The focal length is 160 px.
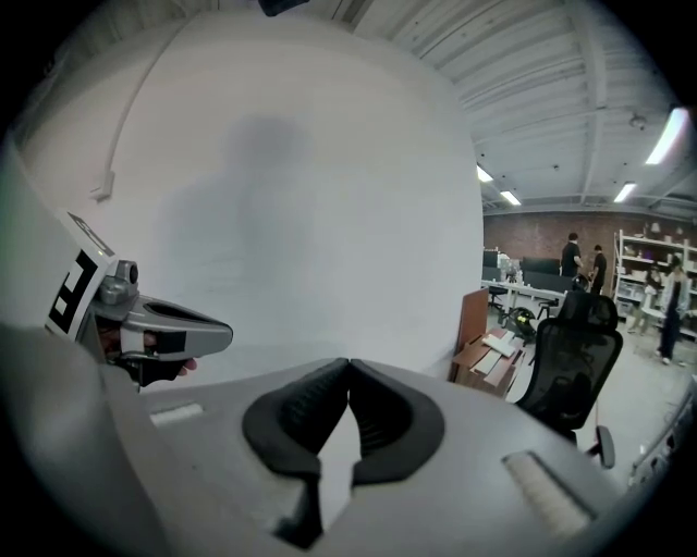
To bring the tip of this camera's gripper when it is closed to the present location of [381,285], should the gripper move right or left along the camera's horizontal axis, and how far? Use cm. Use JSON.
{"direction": "right", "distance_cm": 12.7}

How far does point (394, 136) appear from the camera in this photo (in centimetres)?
58.1

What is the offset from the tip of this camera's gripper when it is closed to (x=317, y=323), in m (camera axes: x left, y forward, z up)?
(0.112, 0.446, -0.101)

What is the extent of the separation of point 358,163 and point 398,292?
21.19 inches

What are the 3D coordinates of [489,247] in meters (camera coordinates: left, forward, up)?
(-4.316, 4.201, 1.004)

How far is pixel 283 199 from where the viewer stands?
45.3 centimetres

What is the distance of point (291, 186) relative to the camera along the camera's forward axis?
45.5 cm

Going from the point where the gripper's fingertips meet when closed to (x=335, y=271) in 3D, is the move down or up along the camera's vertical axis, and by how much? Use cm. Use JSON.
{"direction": "up", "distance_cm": 8.0}

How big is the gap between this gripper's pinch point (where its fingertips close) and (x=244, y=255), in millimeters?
463

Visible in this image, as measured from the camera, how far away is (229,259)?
0.411m

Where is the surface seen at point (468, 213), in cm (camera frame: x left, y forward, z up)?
(-75.2, 88.1, 42.3)

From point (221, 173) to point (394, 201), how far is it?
0.621m

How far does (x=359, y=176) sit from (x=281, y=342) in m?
0.647

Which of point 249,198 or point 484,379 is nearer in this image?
point 249,198

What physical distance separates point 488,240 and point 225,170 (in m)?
6.124

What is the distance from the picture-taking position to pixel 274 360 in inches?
19.64

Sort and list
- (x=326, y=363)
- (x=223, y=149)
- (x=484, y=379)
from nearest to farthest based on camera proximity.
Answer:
1. (x=326, y=363)
2. (x=223, y=149)
3. (x=484, y=379)

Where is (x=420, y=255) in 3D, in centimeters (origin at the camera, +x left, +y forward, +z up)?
(-32.1, 72.2, 11.3)

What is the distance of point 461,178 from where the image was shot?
2.678 feet

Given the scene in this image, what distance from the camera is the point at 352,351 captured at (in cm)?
62.8

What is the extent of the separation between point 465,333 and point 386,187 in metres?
1.095

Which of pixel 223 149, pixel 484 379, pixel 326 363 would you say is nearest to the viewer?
pixel 326 363

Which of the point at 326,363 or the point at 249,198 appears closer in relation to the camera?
the point at 326,363

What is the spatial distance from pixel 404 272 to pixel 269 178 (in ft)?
2.018

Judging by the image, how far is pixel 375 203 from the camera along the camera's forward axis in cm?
58.7

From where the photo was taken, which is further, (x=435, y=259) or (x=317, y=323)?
(x=435, y=259)

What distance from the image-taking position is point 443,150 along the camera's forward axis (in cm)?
72.7
